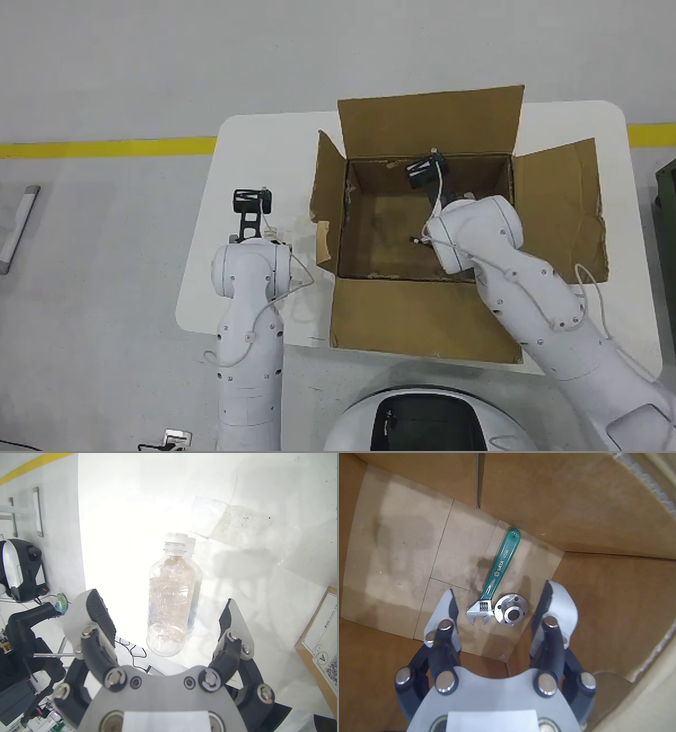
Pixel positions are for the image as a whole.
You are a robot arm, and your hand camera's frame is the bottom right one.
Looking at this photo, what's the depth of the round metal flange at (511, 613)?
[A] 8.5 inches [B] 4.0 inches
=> A
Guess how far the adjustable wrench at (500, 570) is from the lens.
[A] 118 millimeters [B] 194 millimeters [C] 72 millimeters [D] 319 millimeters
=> B
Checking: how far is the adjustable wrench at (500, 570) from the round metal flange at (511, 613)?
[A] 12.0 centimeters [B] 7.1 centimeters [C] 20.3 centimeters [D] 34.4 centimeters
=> B
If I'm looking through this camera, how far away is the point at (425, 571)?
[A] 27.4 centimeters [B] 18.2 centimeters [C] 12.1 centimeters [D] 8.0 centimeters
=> B
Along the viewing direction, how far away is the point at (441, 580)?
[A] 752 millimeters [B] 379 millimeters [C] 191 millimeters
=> C
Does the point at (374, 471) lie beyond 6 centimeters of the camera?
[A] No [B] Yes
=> B
